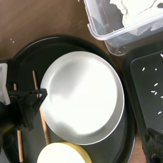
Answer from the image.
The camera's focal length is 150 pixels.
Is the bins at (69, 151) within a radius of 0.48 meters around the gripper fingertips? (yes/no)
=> Yes.
